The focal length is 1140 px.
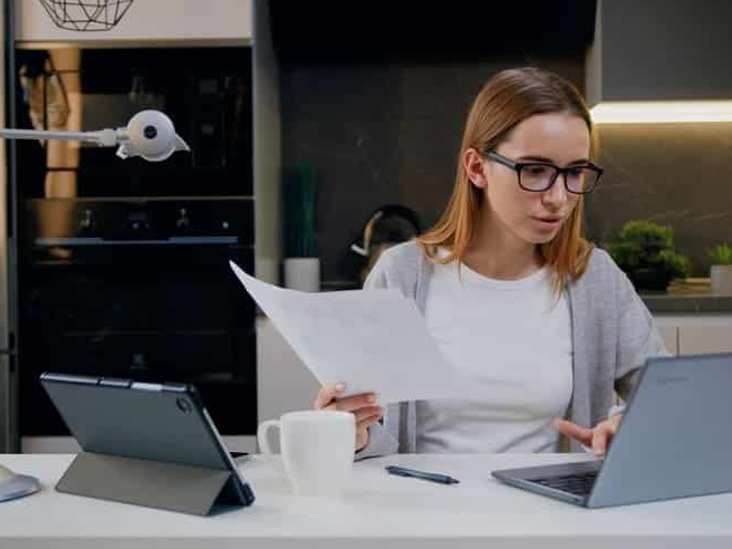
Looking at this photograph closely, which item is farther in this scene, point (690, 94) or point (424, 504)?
point (690, 94)

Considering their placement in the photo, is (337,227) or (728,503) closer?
(728,503)

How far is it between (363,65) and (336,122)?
21cm

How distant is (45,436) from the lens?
3.41 metres

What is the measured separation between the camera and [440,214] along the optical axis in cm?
390

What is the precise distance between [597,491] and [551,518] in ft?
0.24

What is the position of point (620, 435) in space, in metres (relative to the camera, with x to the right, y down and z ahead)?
(0.28, 0.18, 1.23)

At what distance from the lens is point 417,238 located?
7.04ft

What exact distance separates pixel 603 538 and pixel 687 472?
0.22 meters

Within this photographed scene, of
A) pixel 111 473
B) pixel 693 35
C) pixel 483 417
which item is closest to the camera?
pixel 111 473

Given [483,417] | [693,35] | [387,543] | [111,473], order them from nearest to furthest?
[387,543], [111,473], [483,417], [693,35]

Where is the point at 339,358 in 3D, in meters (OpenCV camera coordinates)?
(-0.03, 0.11, 1.50)

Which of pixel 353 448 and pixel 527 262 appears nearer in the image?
pixel 353 448

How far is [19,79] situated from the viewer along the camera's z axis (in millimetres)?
3380

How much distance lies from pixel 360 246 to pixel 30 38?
4.05 ft

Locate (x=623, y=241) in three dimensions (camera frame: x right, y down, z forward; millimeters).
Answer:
(801, -103, 3526)

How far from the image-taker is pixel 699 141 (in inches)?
149

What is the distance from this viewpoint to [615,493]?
1282 millimetres

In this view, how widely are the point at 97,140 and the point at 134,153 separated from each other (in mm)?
48

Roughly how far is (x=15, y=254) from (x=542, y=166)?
2.02 metres

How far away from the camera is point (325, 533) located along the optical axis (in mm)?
1180

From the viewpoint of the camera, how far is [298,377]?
3.31 meters

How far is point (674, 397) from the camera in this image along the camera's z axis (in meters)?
1.23
